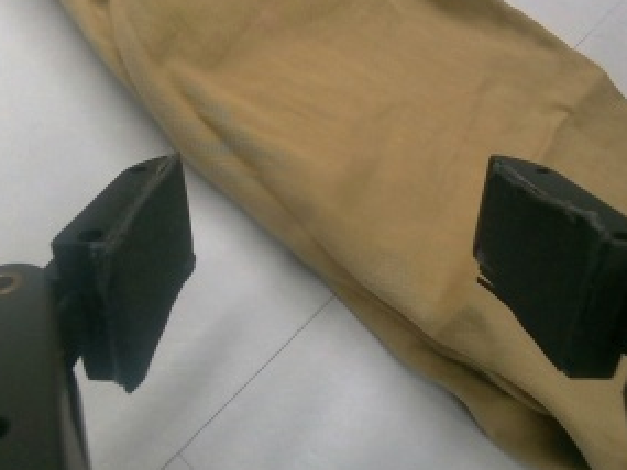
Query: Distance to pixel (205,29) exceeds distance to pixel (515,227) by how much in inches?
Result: 2.7
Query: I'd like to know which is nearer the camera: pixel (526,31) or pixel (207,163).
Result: pixel (207,163)
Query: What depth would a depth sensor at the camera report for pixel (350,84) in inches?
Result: 7.3
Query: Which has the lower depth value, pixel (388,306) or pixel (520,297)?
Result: pixel (520,297)
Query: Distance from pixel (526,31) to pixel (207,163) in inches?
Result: 6.6
